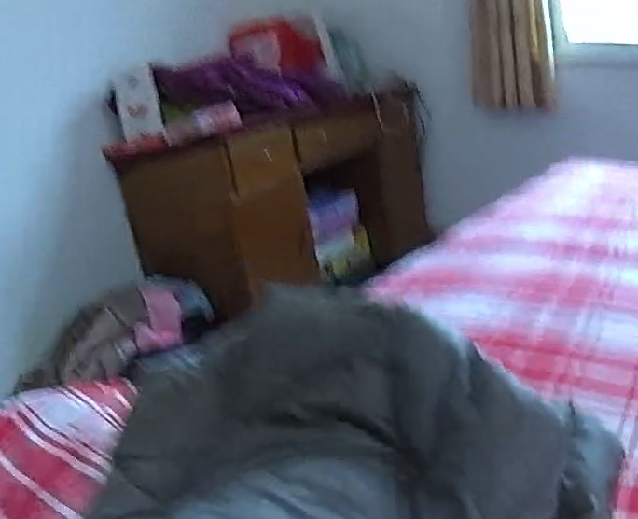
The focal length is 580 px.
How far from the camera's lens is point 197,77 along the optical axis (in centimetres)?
174.2

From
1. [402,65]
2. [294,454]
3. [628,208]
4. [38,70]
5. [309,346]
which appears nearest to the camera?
[294,454]

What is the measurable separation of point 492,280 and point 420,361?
1.351 ft

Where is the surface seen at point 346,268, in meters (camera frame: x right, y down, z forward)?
(0.103, 0.034, 2.160)

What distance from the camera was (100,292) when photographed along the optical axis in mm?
1878

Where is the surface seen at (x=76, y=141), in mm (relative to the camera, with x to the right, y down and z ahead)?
(-806, -435, 1778)

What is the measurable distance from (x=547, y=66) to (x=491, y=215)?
1.30 metres

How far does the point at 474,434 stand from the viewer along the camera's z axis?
0.770 ft

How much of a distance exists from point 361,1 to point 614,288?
2.15m

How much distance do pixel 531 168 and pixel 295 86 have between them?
3.197ft

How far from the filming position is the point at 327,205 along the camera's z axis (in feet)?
6.63

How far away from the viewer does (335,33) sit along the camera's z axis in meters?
2.38

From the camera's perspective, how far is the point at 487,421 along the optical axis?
23.6 cm

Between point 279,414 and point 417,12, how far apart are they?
7.500ft

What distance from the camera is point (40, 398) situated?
0.57 metres

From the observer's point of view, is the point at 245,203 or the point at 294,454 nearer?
the point at 294,454

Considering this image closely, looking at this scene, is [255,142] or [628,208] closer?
[628,208]

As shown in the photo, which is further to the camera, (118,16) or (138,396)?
(118,16)

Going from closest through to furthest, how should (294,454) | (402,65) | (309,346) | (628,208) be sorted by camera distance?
(294,454), (309,346), (628,208), (402,65)

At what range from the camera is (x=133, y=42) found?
1910 mm

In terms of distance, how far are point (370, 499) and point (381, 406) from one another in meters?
0.05

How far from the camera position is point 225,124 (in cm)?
157.9

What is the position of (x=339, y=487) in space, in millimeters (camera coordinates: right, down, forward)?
(7, 97, 231)
